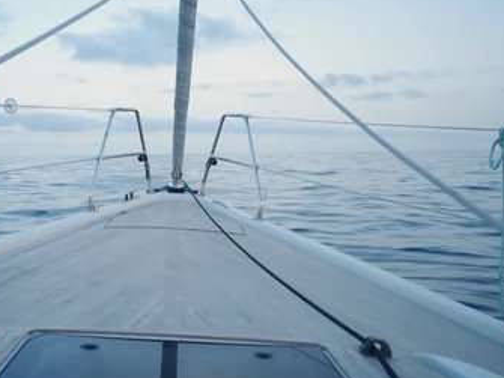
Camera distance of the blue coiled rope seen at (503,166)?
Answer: 5.4 feet
